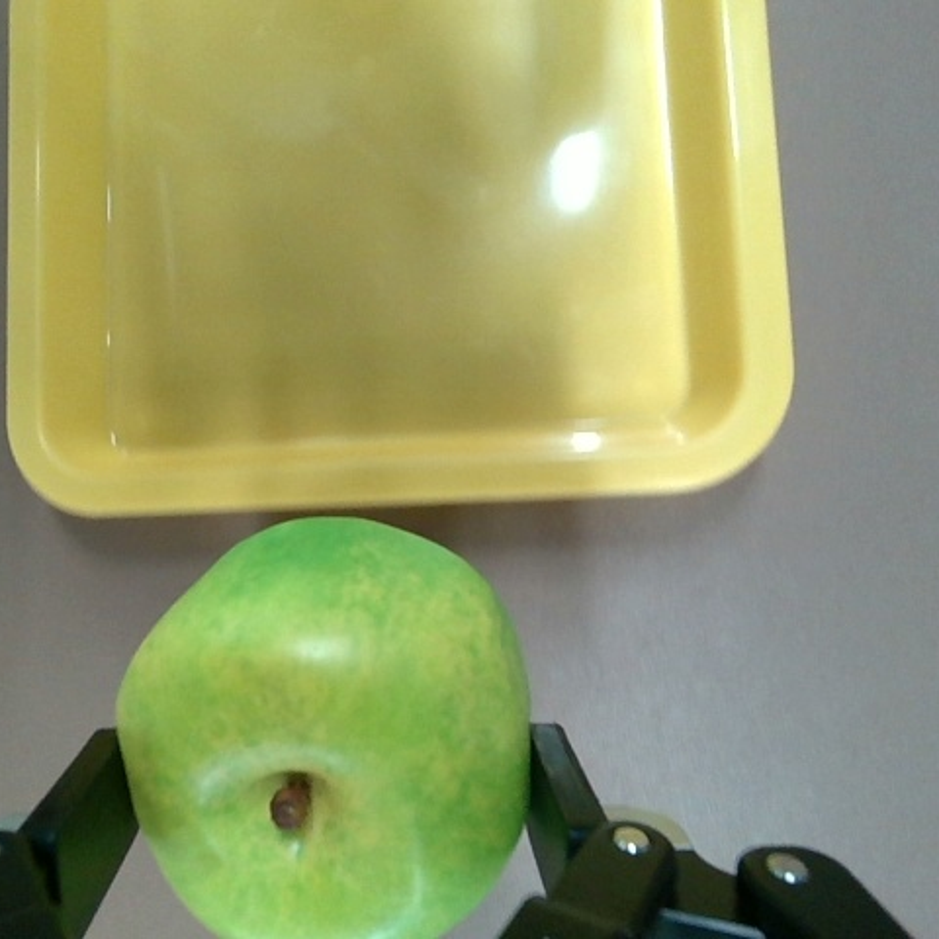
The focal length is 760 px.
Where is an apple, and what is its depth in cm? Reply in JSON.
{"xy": [321, 722], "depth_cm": 11.4}
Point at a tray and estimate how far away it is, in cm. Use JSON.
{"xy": [357, 253], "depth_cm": 27.8}
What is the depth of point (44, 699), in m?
0.29
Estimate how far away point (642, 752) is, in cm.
24.9
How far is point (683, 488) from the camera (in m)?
0.23
